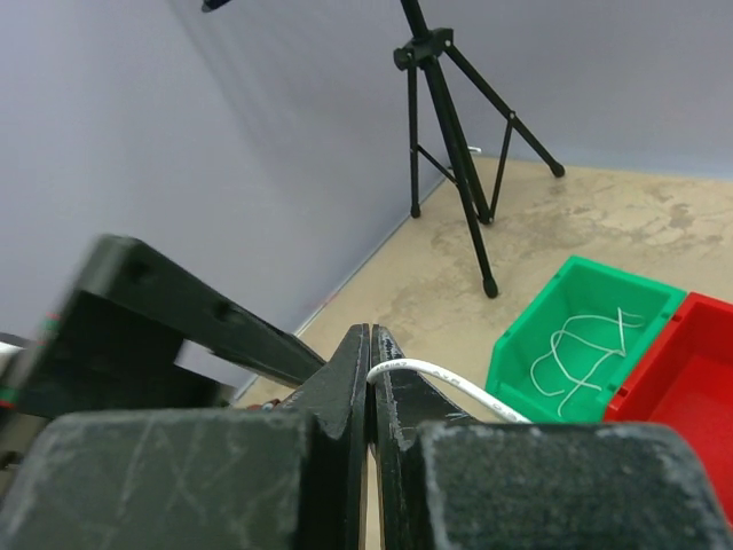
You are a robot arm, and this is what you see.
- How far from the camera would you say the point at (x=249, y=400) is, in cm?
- 67.9 cm
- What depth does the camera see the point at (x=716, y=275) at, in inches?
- 19.4 in
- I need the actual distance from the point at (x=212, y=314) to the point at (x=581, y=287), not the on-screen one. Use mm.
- 445 mm
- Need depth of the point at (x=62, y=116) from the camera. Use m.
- 0.510 m
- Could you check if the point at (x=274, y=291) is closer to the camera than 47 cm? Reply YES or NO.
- NO
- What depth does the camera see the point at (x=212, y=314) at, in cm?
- 16.0 cm
